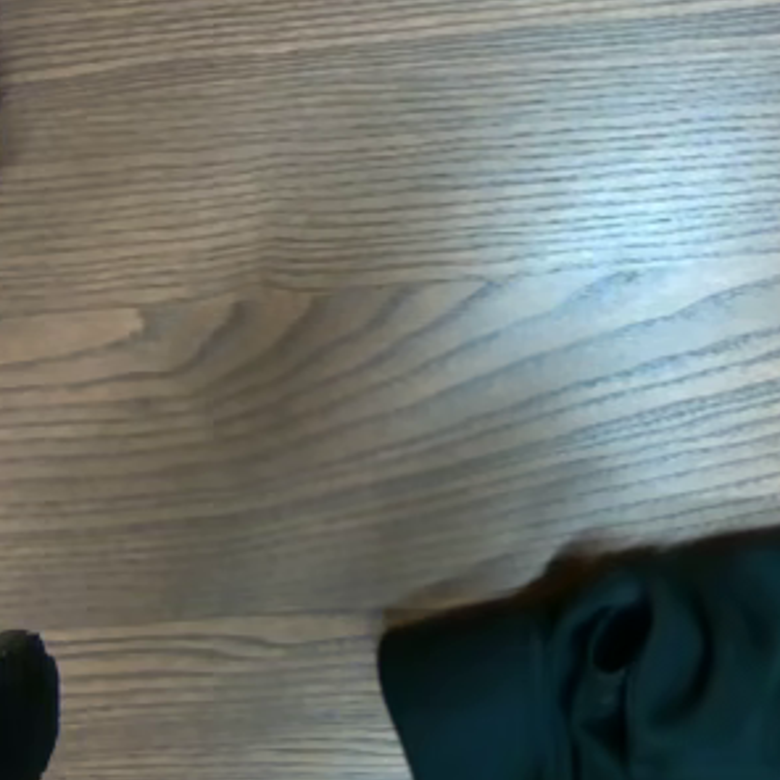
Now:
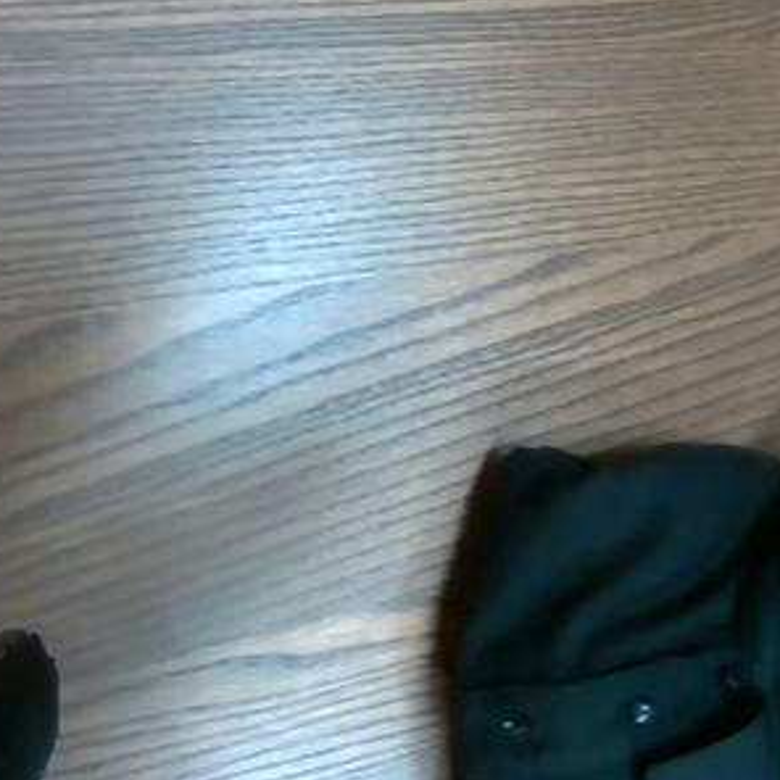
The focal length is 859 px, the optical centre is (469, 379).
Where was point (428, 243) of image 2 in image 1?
out of view
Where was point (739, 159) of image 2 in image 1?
out of view
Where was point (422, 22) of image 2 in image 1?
out of view
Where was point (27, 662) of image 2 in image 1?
on the gripper
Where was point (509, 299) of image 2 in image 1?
out of view
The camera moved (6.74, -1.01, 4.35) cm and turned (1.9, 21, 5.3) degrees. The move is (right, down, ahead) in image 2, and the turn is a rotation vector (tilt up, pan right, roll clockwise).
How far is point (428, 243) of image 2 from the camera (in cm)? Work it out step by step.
In image 1: out of view, so can't triangulate
Depth by eye ≈ 31.9 cm
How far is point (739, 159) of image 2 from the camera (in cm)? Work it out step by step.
In image 1: out of view, so can't triangulate
Depth by eye ≈ 36.5 cm
